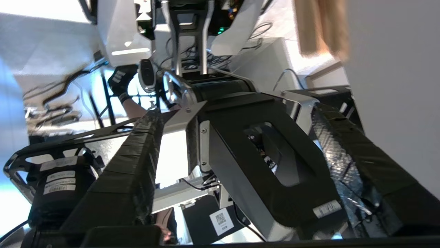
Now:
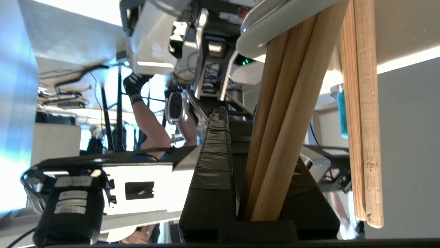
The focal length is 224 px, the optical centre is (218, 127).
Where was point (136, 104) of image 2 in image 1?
[126, 103]
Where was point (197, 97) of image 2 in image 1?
[179, 74]
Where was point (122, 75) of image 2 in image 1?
[106, 77]
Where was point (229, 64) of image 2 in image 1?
[203, 33]
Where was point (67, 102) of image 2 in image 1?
[60, 118]
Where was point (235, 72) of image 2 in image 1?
[213, 44]
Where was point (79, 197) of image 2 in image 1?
[67, 176]
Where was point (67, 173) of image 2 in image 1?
[51, 158]
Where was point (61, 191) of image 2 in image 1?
[48, 175]
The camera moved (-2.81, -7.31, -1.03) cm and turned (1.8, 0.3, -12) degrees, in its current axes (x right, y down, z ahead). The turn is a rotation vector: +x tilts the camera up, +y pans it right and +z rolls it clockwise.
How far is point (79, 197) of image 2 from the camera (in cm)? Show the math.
In image 1: (67, 176)
Lens distortion: small
Corrected for the turn = (67, 176) rotated by (-1.8, -0.3, 12) degrees = (57, 151)
Parallax in y = 151 - 197 = -46 px
Pixels from centre = 151 - 127 = 24 px
Depth = (focal length * move down - pixels from centre * move ahead) / parallax = (224 * (-7.31) - 24 * (-1.03)) / (-46) = (-1637.44 - (-24.72)) / (-46) = -1612.72 / (-46) = 35.1 cm
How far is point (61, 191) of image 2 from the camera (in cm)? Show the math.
In image 1: (48, 175)
Lens distortion: small
Corrected for the turn = (48, 175) rotated by (-1.8, -0.3, 12) degrees = (38, 146)
Parallax in y = 146 - 191 = -45 px
Pixels from centre = 146 - 127 = 19 px
Depth = (focal length * move down - pixels from centre * move ahead) / parallax = (224 * (-7.31) - 19 * (-1.03)) / (-45) = (-1637.44 - (-19.57)) / (-45) = -1617.87 / (-45) = 36.0 cm
